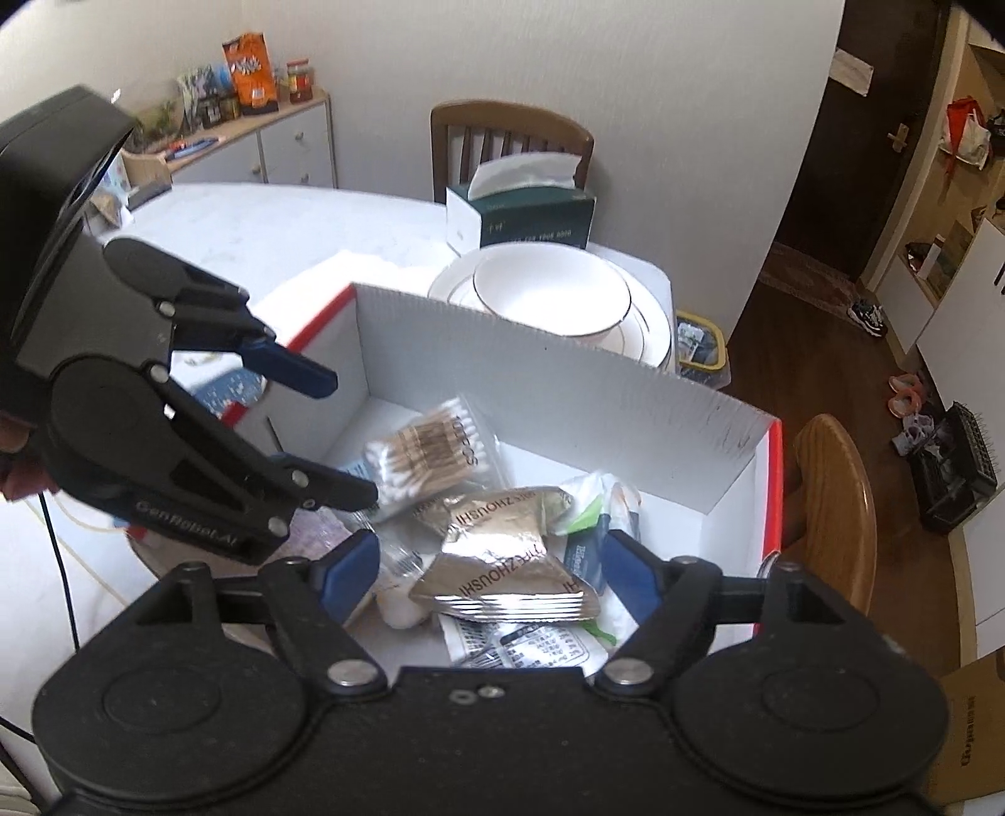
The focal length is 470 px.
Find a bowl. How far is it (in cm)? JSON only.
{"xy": [563, 290], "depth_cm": 35.2}
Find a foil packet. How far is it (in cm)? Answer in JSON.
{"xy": [494, 570], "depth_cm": 21.4}
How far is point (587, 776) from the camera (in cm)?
3.9
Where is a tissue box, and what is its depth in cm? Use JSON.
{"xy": [532, 213], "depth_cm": 44.9}
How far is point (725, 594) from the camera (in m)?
0.083
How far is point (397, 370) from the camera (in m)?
0.326
